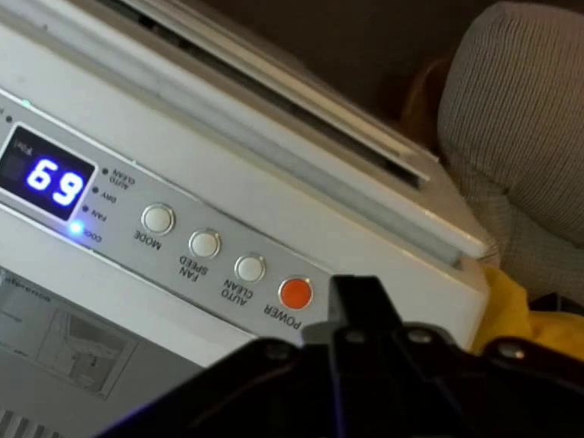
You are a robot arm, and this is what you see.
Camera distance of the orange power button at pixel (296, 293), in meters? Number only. 0.28
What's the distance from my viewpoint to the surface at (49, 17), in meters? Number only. 0.26
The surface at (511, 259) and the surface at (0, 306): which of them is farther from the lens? surface at (511, 259)
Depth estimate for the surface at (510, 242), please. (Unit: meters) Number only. 0.69
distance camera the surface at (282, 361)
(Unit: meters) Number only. 0.12
